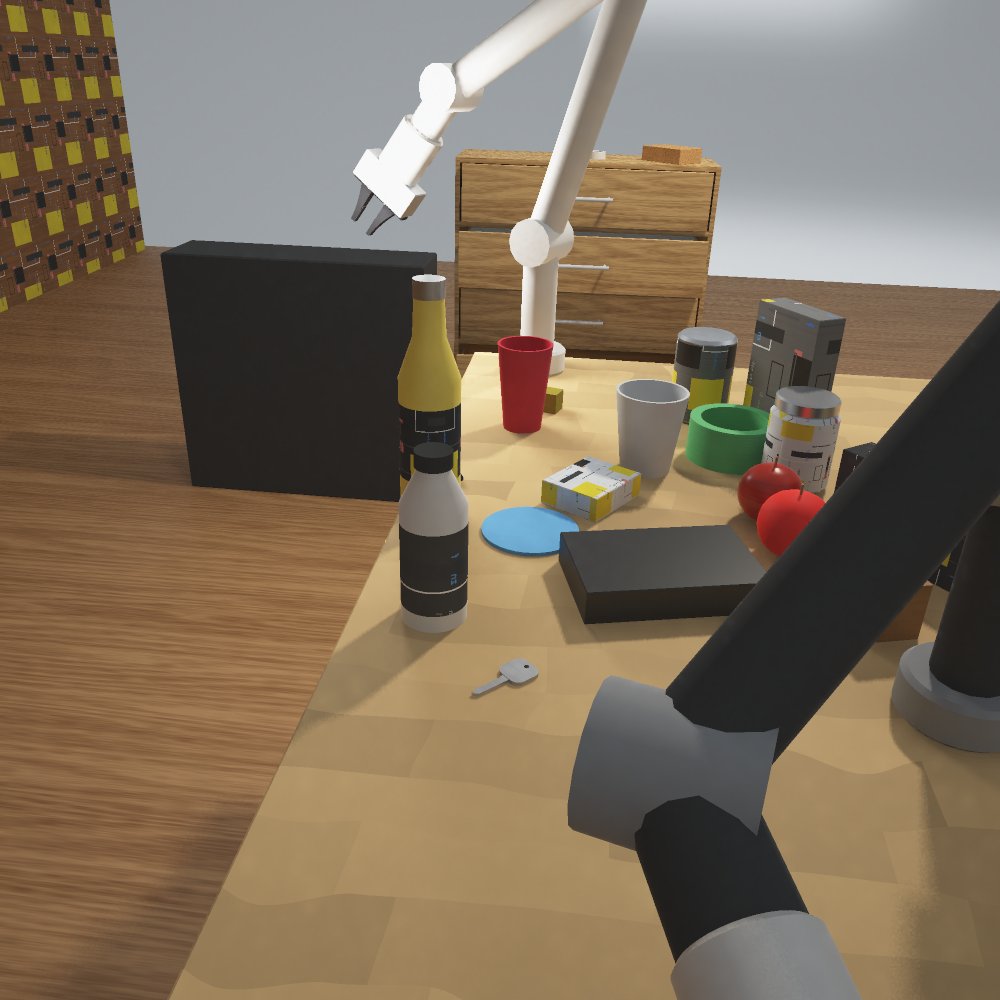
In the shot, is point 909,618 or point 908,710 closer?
point 908,710

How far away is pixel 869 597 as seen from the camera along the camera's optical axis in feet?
1.152

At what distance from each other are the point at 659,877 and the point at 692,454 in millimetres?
737

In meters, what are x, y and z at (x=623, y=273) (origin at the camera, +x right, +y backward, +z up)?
(0.338, -2.440, 0.620)

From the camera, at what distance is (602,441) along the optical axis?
1.073 metres

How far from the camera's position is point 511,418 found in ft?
3.550

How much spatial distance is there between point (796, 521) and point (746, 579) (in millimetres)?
95

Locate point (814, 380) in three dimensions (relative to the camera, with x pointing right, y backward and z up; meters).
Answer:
(0.349, -0.989, 0.133)

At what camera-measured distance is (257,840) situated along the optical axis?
51.6cm

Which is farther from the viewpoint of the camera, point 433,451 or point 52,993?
point 52,993

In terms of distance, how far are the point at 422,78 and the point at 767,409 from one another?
26.45 inches

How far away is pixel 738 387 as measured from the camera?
1269 millimetres

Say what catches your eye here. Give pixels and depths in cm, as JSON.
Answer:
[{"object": "cup", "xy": [649, 424], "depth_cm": 94.4}]

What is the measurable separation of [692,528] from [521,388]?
32.7 cm

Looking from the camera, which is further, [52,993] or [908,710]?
[52,993]

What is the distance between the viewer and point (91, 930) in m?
1.228

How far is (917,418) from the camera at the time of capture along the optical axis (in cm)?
37.1

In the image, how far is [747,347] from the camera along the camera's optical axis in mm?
3872
